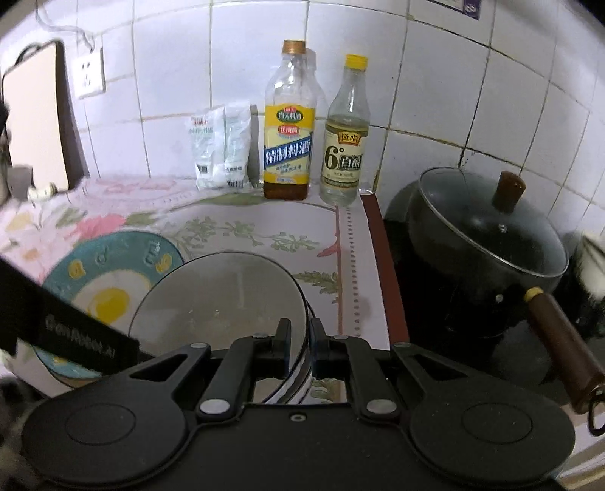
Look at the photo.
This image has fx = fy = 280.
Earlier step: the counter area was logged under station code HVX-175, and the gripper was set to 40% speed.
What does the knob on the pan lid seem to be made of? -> Wood, by its look.
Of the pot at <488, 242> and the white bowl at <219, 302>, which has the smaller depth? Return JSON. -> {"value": "white bowl"}
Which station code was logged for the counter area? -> The counter area was logged under station code HVX-175.
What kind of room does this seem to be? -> A kitchen.
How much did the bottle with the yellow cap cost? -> Can't tell from the photo.
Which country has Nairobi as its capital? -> Nairobi is the capital of Kenya.
